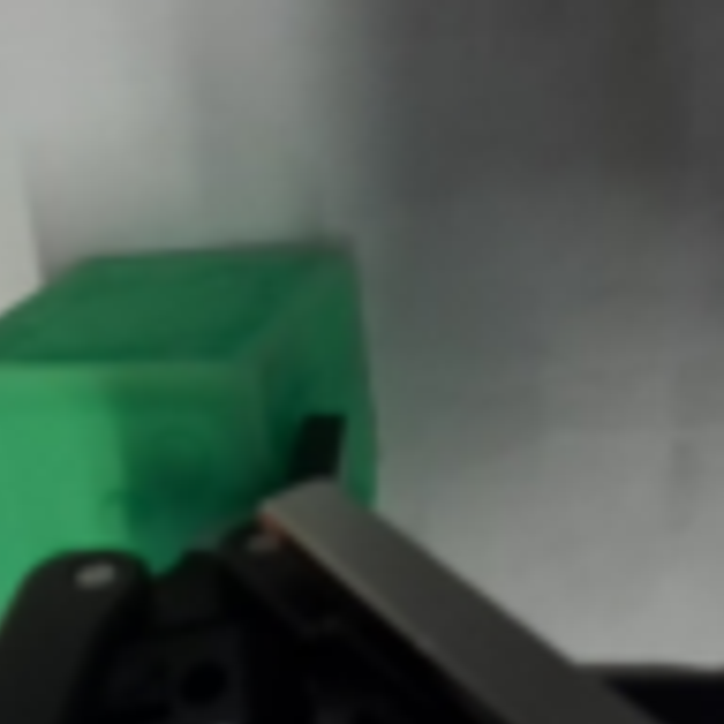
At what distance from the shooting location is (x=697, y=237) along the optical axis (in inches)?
6.65

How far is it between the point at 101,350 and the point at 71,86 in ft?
0.211

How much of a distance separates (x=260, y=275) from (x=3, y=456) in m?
0.050

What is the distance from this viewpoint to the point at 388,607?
91 millimetres

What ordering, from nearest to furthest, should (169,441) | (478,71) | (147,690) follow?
(147,690) → (169,441) → (478,71)

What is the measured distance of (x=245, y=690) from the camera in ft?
0.353

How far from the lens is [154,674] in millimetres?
103

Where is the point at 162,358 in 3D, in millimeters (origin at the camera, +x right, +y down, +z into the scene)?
(-28, -1, 129)

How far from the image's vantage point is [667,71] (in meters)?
0.159

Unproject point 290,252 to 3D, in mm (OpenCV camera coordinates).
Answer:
(-14, -21, 175)

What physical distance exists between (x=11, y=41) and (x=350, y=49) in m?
0.062

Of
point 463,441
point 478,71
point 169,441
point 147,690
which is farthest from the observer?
point 463,441

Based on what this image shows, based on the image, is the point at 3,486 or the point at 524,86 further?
the point at 524,86

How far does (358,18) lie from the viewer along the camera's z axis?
161mm

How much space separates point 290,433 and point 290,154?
2.37 inches

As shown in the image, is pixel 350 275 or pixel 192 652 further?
pixel 350 275

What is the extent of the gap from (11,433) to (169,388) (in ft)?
0.082

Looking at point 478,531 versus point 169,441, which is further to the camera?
point 478,531

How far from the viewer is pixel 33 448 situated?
133 mm

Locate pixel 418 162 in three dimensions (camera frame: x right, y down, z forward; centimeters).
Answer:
(1.1, -3.8, 16.9)

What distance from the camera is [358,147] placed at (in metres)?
0.169

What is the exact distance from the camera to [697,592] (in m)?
0.198

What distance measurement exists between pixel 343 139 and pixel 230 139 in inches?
0.84
